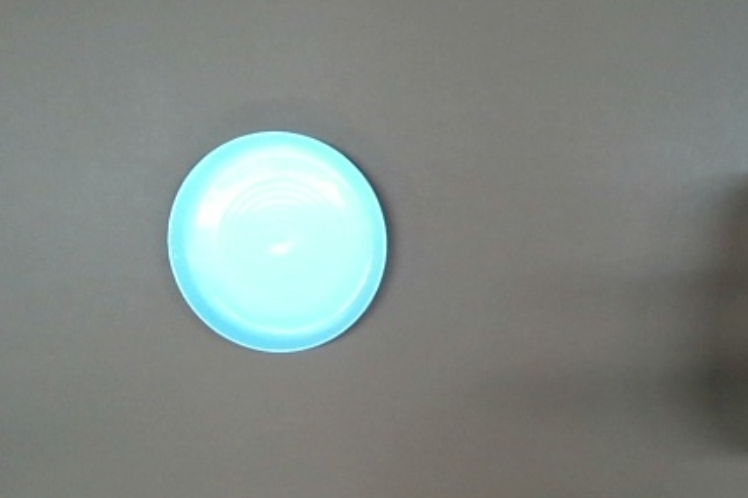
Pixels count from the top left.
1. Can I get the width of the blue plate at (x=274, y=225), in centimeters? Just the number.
18.2
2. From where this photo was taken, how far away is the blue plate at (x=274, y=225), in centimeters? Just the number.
57.7
